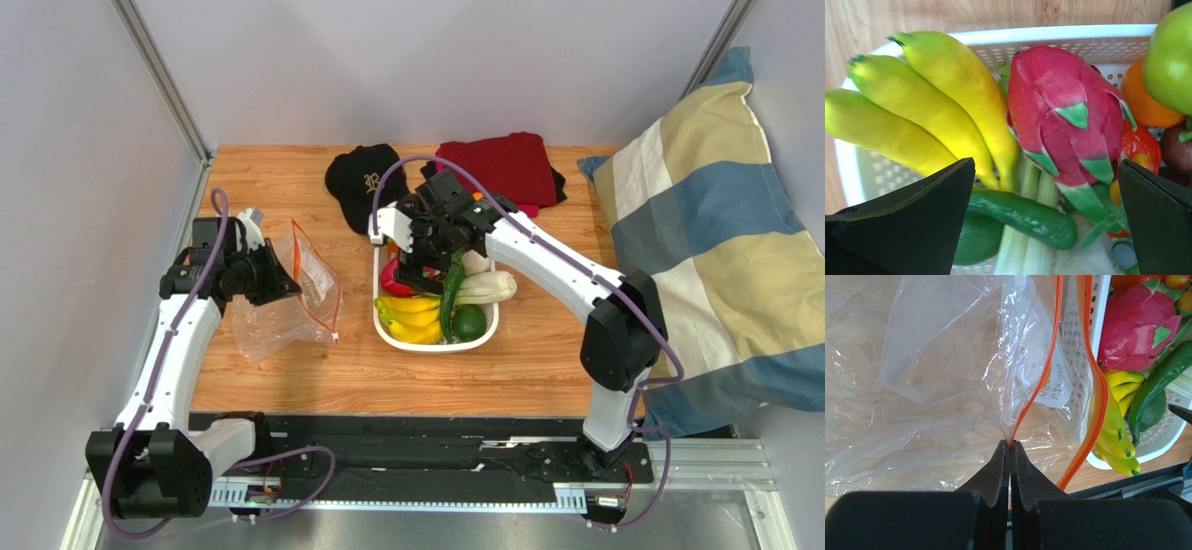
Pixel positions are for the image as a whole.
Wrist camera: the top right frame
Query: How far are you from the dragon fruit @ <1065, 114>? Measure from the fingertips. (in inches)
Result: 1.5
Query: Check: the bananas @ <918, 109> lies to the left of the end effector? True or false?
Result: true
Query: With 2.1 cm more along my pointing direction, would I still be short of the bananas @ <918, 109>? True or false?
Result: true
